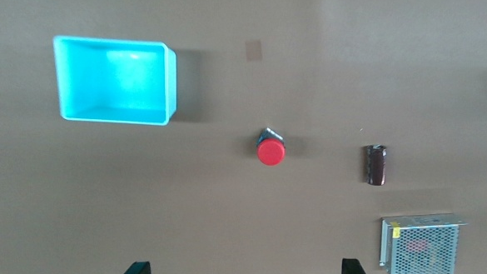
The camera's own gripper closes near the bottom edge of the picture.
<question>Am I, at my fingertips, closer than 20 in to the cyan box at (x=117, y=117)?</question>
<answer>yes</answer>
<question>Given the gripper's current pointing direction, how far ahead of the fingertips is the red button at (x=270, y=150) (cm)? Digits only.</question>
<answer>28.9</answer>
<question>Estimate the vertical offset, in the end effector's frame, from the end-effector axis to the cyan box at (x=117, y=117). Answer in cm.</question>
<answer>up 7.7</answer>
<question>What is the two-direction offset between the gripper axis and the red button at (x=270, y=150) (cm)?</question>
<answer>right 1.3 / up 3.1</answer>
